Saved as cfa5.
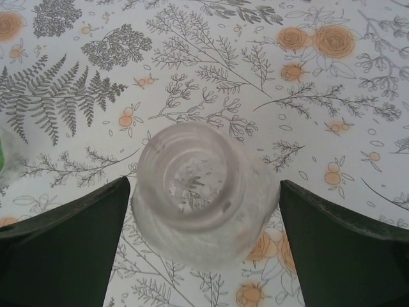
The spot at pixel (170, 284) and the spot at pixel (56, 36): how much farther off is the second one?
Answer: About 2.9 inches.
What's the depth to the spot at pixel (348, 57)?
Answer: About 9.6 inches.
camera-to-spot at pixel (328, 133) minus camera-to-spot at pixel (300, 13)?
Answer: About -1.5 inches.
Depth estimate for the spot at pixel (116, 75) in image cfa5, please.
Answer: About 10.1 inches.
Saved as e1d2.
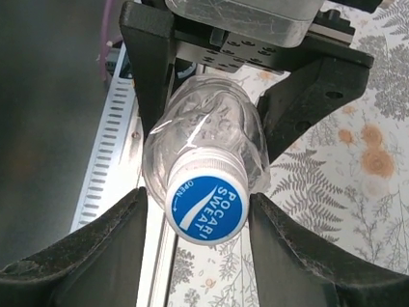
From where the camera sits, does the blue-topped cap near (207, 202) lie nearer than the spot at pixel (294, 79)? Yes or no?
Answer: Yes.
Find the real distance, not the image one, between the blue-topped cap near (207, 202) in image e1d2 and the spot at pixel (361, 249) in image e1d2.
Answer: About 16.2 inches.
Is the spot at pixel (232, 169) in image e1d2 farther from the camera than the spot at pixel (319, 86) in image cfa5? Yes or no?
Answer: No.
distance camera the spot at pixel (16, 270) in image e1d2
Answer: About 2.9 inches.
